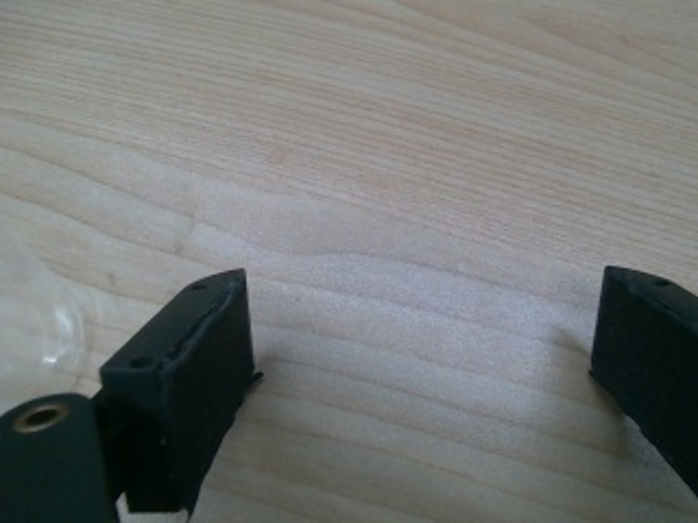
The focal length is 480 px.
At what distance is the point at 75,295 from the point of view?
0.12 m

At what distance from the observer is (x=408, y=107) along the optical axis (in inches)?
5.57

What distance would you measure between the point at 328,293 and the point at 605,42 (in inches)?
5.00

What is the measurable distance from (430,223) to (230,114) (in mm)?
70

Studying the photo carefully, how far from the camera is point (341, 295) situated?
112 millimetres

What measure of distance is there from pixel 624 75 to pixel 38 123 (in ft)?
0.59

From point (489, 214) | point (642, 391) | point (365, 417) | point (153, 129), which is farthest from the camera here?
point (153, 129)

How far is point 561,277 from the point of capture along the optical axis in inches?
4.35

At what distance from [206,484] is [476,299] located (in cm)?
6.9

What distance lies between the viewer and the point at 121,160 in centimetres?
13.7

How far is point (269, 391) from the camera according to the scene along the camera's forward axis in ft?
0.34

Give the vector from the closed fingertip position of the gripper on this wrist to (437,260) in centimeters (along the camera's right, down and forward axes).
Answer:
(0.5, -0.7, 0.4)

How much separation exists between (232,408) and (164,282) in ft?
0.14

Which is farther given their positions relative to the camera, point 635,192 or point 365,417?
point 635,192

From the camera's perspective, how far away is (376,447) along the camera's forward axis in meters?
0.10

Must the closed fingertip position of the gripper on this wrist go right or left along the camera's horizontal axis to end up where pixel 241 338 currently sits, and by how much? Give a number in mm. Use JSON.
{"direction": "left", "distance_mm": 35}

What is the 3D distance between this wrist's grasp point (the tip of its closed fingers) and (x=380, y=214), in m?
0.02

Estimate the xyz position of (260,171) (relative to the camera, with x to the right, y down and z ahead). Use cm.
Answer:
(-2.4, -2.5, 13.2)

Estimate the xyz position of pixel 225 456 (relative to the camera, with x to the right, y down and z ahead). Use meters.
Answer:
(-0.024, 0.039, 0.096)

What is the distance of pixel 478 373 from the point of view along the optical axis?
0.331 feet

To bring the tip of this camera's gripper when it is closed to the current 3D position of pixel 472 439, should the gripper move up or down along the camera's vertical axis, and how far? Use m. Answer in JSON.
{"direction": "down", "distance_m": 0.029}

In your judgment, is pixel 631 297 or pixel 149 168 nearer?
pixel 631 297

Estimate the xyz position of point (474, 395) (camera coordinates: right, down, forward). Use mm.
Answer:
(27, 28, 99)

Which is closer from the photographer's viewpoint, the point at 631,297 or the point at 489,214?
the point at 631,297

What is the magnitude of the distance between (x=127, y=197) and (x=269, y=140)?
1.61 inches

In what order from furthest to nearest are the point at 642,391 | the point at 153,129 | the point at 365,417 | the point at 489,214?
the point at 153,129
the point at 489,214
the point at 365,417
the point at 642,391

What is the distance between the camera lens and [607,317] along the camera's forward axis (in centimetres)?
8.1
